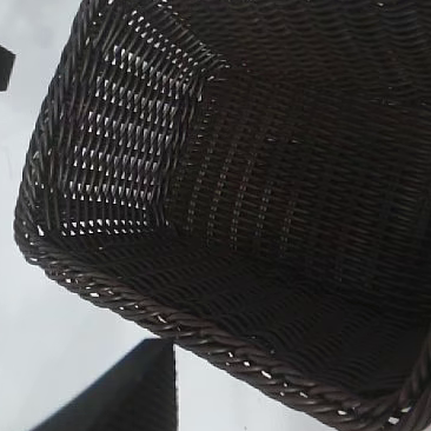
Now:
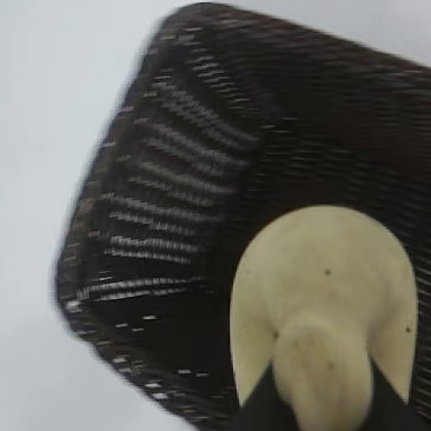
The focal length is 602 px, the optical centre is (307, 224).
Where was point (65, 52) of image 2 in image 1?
[50, 64]
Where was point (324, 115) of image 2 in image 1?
[242, 49]
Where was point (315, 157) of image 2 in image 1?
[248, 95]
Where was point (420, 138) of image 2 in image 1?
[311, 39]
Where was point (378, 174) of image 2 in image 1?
[302, 97]
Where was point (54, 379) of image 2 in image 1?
[54, 338]
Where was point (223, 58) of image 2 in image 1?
[146, 9]
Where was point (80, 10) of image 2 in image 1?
[60, 26]
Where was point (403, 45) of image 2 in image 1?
out of view
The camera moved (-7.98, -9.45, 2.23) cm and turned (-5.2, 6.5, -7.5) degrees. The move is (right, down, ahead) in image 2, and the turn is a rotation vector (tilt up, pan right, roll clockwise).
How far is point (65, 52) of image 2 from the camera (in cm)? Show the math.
Same point in image 1: (50, 64)
Lens distortion: small
Without the rotation = (50, 64) rotated by (5.2, -6.5, 7.5) degrees = (-16, -47)
Disparity in y = -47 − 52 = -99 px
Pixels from centre = -47 − 224 = -271 px
Depth = (focal length × move down − pixels from centre × move ahead) / disparity = (602 × (-9.45) − (-271) × 2.23) / (-99) = (-5688.9 − (-604.33)) / (-99) = -5084.57 / (-99) = 51.4 cm
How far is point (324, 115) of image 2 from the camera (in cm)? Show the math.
Same point in image 1: (242, 49)
Lens distortion: small
Without the rotation = (242, 49) rotated by (5.2, -6.5, 7.5) degrees = (197, -28)
Disparity in y = -28 − 115 = -143 px
Pixels from centre = -28 − 224 = -252 px
Depth = (focal length × move down − pixels from centre × move ahead) / disparity = (602 × (-9.45) − (-252) × 2.23) / (-143) = (-5688.9 − (-561.96)) / (-143) = -5126.94 / (-143) = 35.9 cm
